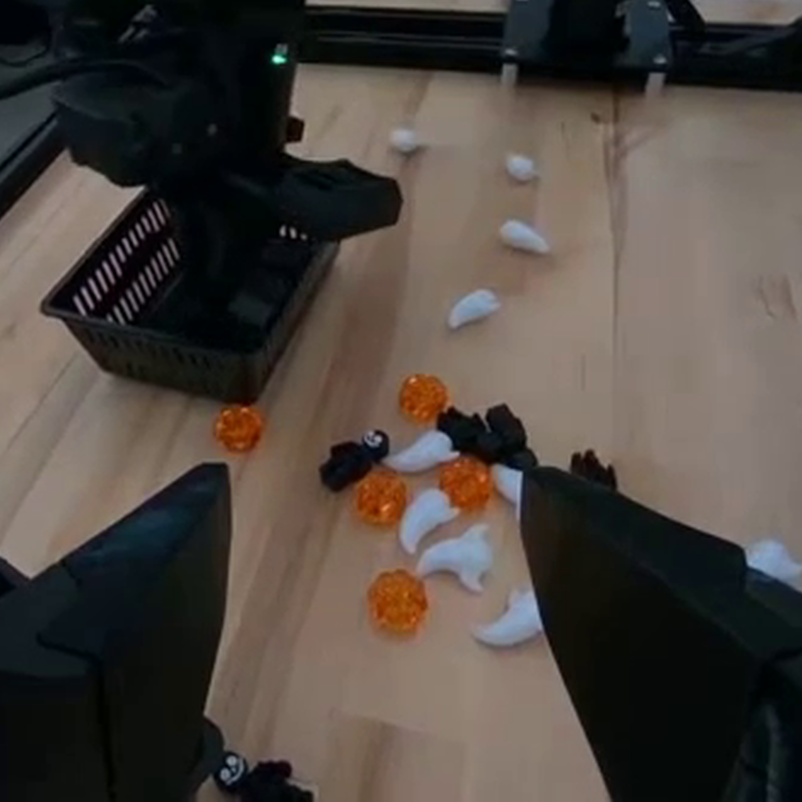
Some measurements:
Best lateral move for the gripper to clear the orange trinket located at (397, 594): left.
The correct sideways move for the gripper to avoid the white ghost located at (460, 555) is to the left.
